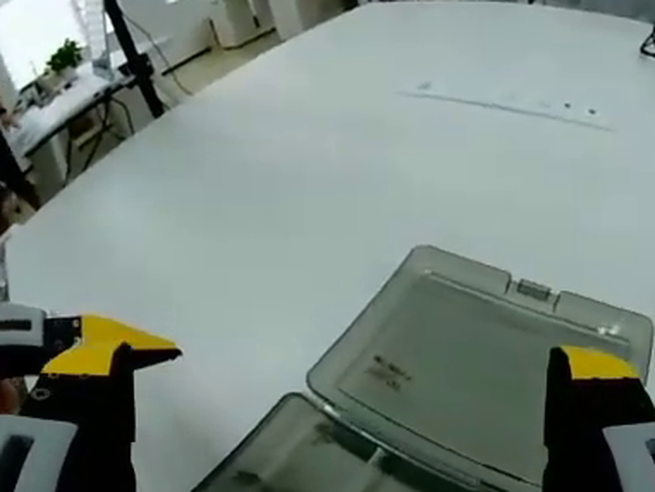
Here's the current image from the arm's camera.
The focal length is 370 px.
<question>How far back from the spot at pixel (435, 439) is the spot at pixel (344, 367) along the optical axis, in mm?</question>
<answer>38 mm</answer>
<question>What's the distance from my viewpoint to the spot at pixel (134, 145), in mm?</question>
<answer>585 mm</answer>
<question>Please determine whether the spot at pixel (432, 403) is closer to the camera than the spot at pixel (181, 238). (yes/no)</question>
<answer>yes</answer>
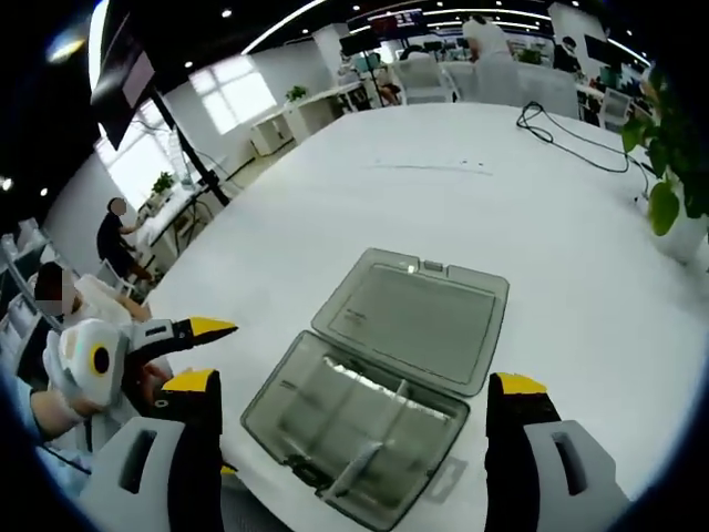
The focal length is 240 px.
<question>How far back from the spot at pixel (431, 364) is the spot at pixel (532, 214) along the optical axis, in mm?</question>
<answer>89 mm</answer>
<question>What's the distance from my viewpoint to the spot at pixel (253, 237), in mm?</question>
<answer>462 mm</answer>
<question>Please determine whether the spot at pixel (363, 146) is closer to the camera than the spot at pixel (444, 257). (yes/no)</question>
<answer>no</answer>
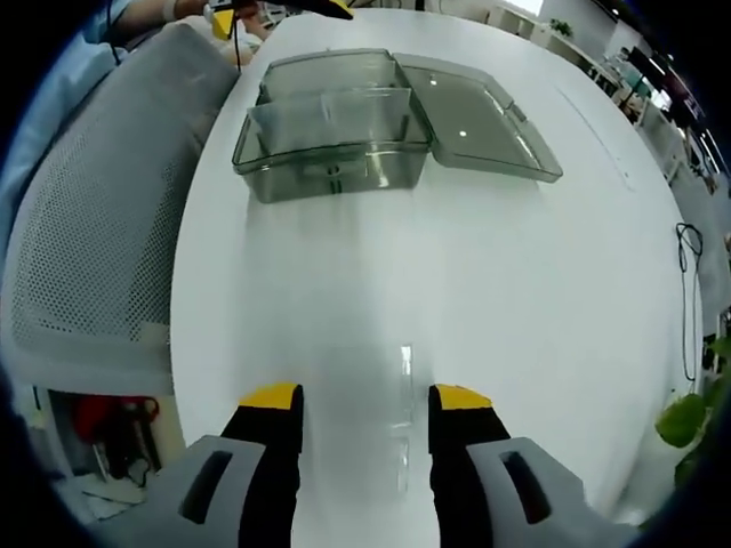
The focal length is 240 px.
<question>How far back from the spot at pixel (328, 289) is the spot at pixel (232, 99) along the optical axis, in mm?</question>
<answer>65 mm</answer>
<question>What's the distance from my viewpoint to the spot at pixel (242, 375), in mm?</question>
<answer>126 mm</answer>
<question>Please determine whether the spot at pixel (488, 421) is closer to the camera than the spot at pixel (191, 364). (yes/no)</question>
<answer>yes</answer>
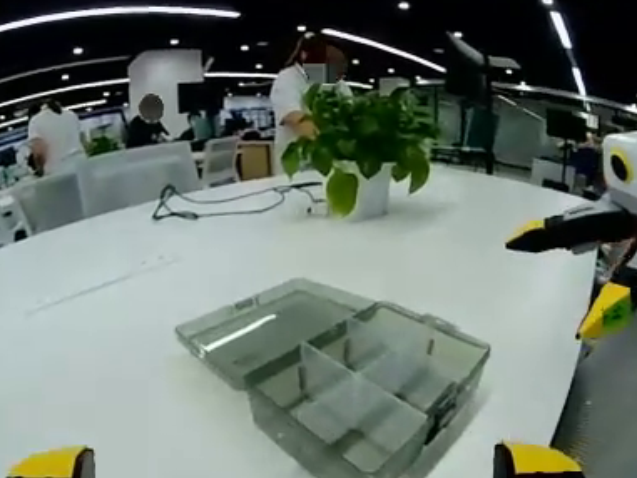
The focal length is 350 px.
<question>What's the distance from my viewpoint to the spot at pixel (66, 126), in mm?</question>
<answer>1784 mm</answer>
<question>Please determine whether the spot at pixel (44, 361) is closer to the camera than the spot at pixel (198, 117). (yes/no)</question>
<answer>yes</answer>
